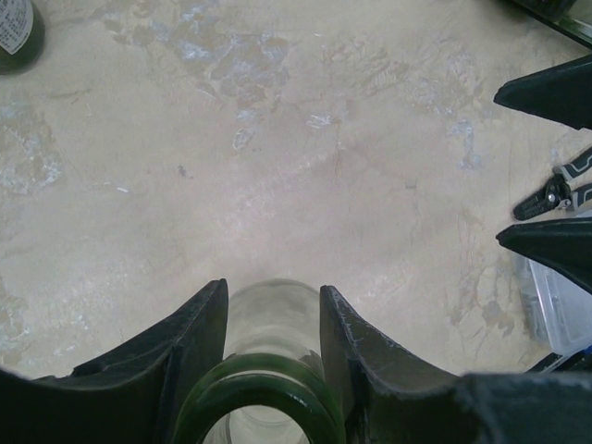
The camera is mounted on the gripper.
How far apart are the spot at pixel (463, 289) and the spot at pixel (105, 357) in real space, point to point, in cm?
41.9 cm
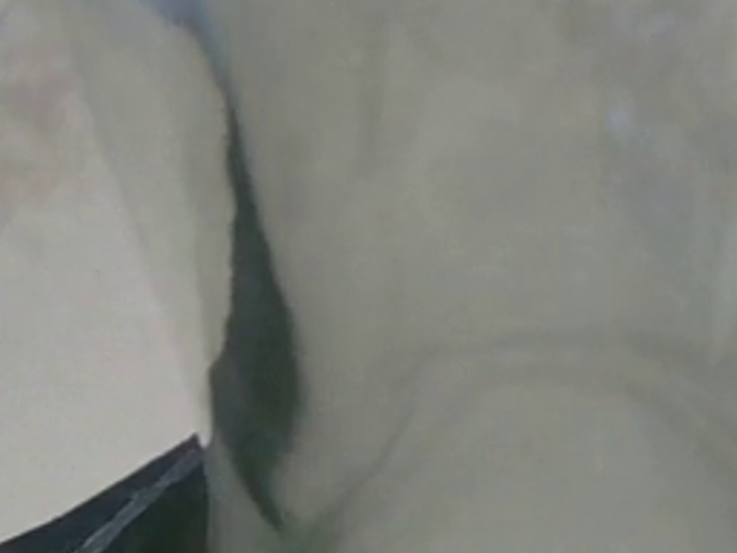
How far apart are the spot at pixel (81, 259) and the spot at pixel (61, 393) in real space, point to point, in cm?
4.6 cm
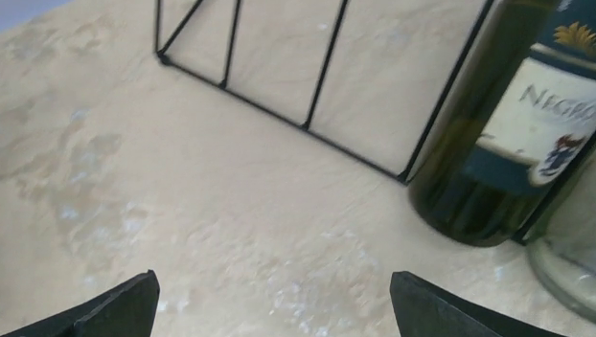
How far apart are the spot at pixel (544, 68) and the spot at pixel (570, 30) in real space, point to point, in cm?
1.8 cm
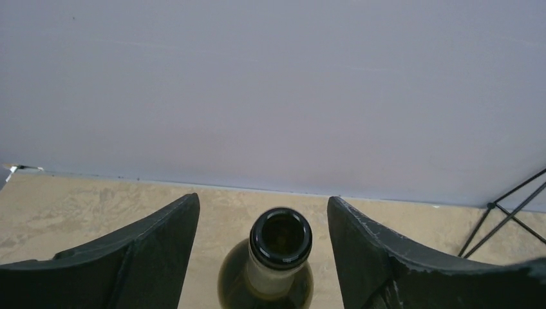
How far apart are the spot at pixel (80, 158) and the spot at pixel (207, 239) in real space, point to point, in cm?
23.4 cm
